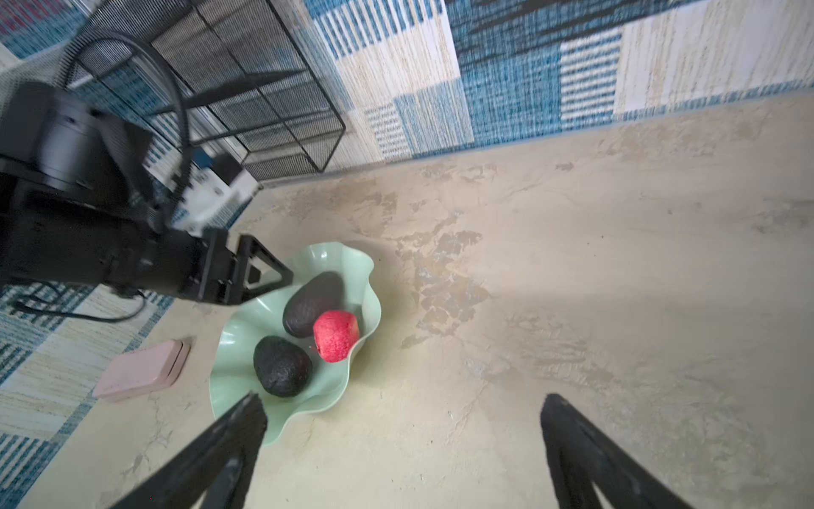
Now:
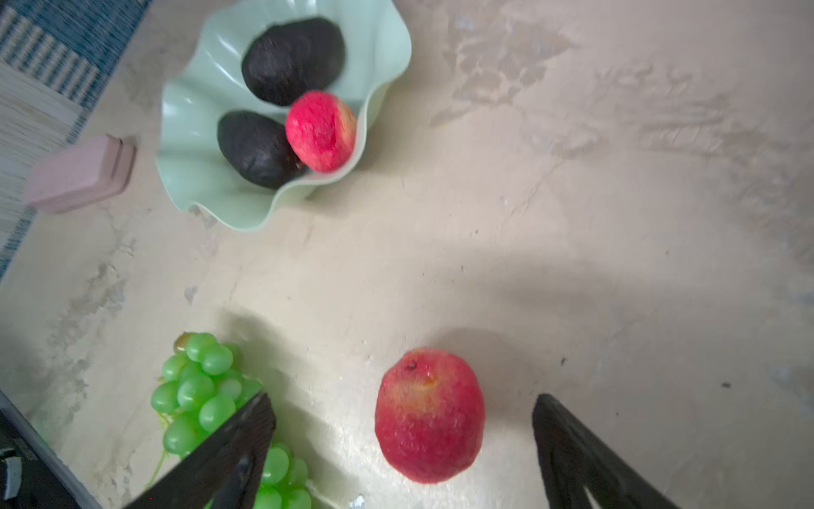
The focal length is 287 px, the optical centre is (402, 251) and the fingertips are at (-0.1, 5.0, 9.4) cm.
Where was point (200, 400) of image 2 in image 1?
out of view
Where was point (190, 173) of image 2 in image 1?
[231, 389]
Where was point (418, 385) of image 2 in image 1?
out of view
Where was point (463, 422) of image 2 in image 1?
out of view
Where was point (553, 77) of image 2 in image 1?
[479, 318]
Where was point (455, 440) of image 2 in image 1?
out of view
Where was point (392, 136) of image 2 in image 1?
[375, 354]
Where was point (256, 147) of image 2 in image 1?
[279, 372]
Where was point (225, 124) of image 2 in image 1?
[261, 348]
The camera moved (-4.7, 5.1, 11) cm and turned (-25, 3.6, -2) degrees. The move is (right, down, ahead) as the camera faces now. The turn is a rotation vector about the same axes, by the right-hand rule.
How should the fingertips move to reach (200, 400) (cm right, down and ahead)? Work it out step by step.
In image 1: out of view, so can't triangulate
Depth ≈ 17.3 cm
Right of the camera ≈ -12.2 cm
Down from the camera ≈ 8.4 cm
Offset = (right, down, depth) - fingertips = (-12.2, 8.4, 17.3) - (-0.1, 5.0, 9.4) = (-12.1, 3.4, 7.9) cm
Would closing now pinch that exact spot? no
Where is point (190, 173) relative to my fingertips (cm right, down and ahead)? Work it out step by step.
In image 1: (231, 389)
Lens distortion: small, but non-square pixels can throw off triangulation
Depth ≈ 23.6 cm
Right of the camera ≈ -17.5 cm
Down from the camera ≈ -6.0 cm
Offset = (right, down, depth) - fingertips = (-17.5, -6.0, 23.6) - (-0.1, 5.0, 9.4) = (-17.4, -11.0, 14.2) cm
Would closing now pinch that exact spot? no
